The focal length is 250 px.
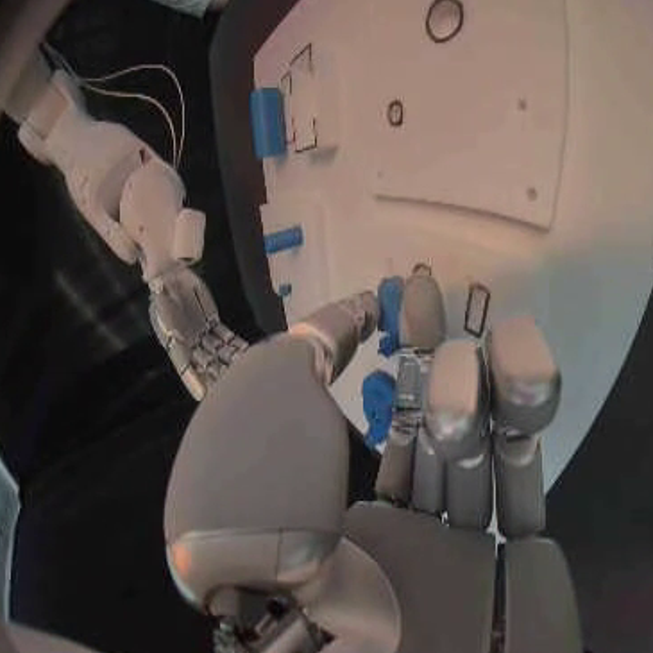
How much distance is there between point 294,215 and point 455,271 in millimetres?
195

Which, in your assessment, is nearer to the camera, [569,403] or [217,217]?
[569,403]

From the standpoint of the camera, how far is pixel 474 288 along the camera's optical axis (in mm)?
110

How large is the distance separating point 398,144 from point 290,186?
16.5 cm

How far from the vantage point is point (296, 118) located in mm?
190

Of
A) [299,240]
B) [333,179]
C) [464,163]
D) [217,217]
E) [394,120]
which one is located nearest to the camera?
[464,163]

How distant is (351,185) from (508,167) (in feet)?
0.391

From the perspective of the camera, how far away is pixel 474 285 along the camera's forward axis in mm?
111

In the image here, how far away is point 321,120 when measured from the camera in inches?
6.52

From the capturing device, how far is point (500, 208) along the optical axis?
0.087 metres

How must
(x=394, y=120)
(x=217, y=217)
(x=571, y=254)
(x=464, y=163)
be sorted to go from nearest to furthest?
(x=571, y=254)
(x=464, y=163)
(x=394, y=120)
(x=217, y=217)

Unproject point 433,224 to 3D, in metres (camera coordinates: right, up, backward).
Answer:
(0.060, 0.048, -0.126)

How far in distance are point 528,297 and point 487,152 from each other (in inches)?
2.28

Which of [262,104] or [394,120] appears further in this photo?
[262,104]

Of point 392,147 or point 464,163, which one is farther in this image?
point 392,147

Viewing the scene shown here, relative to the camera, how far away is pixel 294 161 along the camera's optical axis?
244mm

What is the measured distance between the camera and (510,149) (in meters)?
0.074

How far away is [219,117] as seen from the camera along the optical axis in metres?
0.488

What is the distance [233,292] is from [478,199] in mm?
684

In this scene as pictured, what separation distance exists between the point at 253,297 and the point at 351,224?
45.4 centimetres

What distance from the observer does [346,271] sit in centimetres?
21.2

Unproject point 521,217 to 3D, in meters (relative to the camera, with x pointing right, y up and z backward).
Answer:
(0.081, 0.041, -0.079)

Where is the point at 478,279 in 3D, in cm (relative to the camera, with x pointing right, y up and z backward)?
(7.8, 2.2, -11.0)
